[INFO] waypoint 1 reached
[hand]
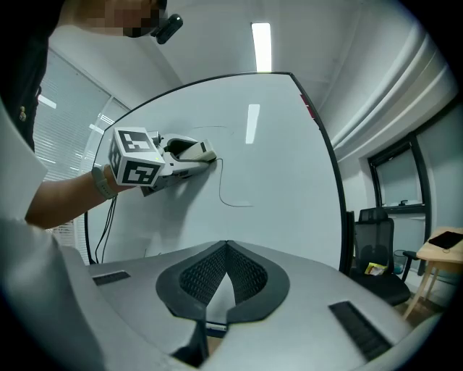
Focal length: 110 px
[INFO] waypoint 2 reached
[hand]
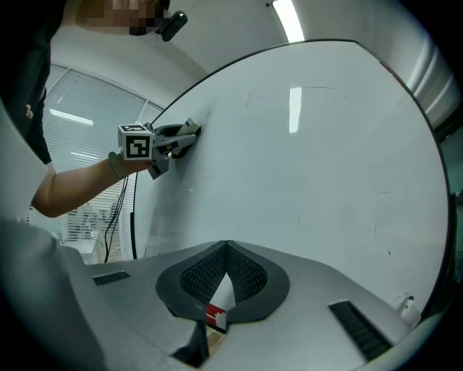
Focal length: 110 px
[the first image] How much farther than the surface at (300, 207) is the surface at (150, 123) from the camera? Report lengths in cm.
I'd say 13.5 cm.
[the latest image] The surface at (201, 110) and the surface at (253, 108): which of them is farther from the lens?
Probably the surface at (201, 110).
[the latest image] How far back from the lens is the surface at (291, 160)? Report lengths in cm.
It's about 16.7 cm away.
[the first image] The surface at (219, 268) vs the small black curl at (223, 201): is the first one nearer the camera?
yep
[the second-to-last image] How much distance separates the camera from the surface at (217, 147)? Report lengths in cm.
Estimated at 28.4 cm.
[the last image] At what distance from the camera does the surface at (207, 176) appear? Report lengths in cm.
It's 25.2 cm away.
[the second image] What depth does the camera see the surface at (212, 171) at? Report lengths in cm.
Maybe 24.6 cm.
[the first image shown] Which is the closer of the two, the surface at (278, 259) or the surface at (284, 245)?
The surface at (278, 259) is nearer the lens.
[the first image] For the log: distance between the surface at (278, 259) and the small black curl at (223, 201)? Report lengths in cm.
Roughly 19.4 cm.
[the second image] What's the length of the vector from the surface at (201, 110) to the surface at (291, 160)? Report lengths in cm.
It comes to 31.9 cm.
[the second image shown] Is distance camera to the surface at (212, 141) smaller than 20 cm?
nope
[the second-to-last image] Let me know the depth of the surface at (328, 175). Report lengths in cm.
Estimated at 22.6 cm.
